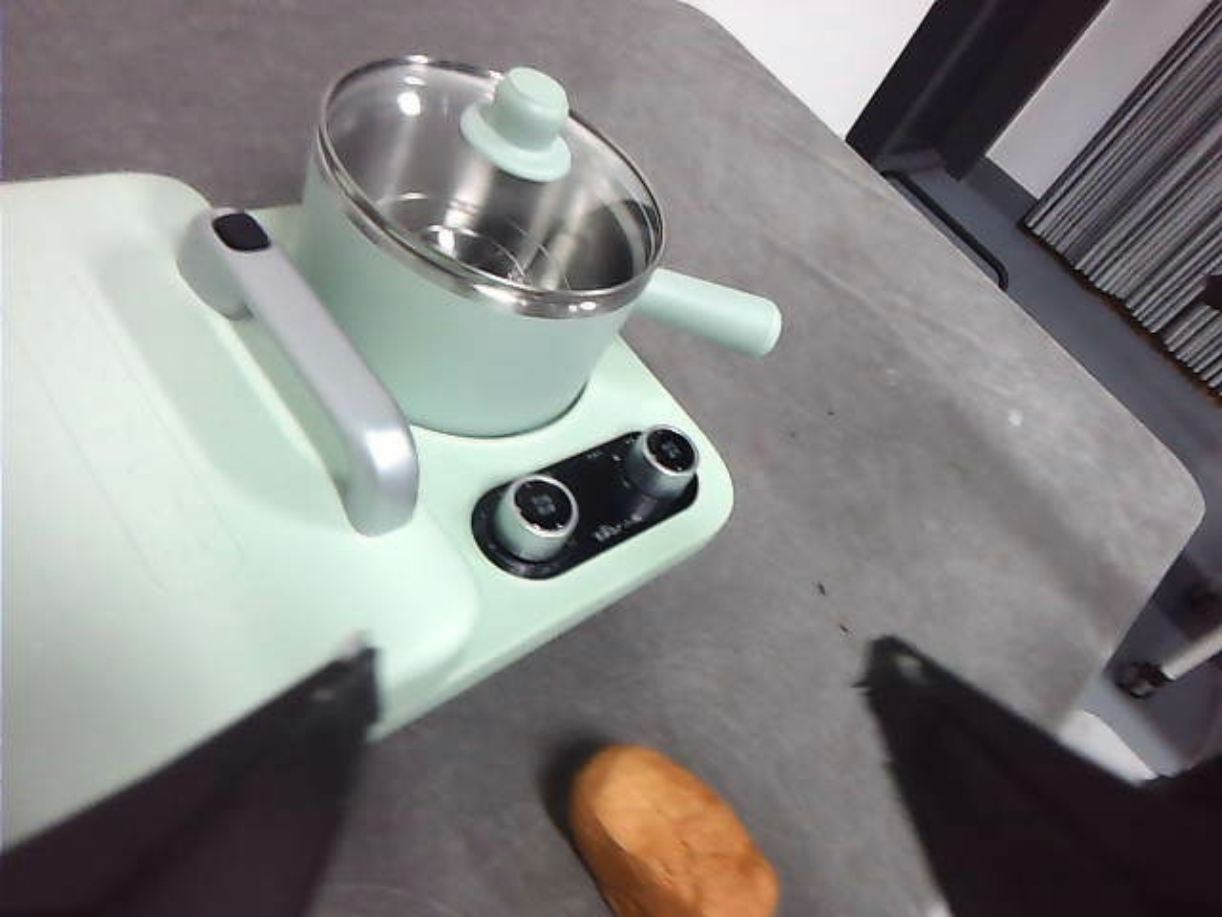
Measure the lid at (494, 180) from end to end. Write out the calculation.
Real size ~ 15.4 cm
Endpoints: (334, 84), (648, 273)
Apparent size = sqrt((648 - 334)**2 + (273 - 84)**2) = 366 px
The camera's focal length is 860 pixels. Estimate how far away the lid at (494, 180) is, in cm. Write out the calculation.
Distance = focal length * real size / apparent size = 860 * 15.4 / 366 = 36.2 cm
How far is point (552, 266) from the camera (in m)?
0.382
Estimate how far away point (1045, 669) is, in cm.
55.9
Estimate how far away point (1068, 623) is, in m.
0.601
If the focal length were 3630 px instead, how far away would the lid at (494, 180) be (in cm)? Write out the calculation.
Distance = focal length * real size / apparent size = 3630 * 15.4 / 366 = 152.7 cm
